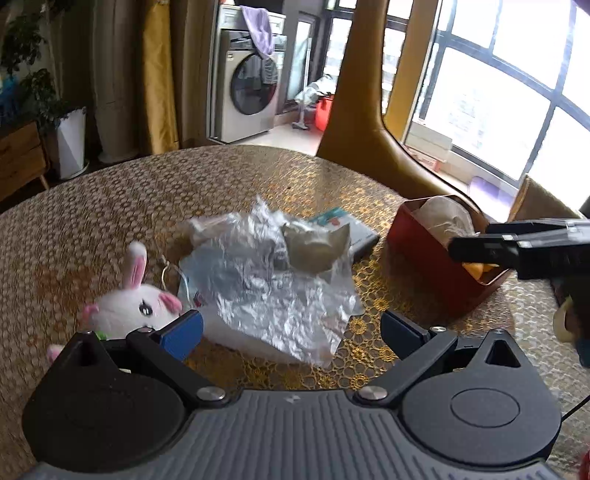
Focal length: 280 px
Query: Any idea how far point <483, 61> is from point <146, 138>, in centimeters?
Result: 257.8
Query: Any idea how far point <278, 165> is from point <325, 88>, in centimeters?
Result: 221.2
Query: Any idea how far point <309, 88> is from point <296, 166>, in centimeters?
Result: 217.5
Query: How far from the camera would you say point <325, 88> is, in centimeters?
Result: 229.7
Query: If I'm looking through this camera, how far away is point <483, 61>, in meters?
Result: 1.472
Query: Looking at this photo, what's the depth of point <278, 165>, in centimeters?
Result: 55.0
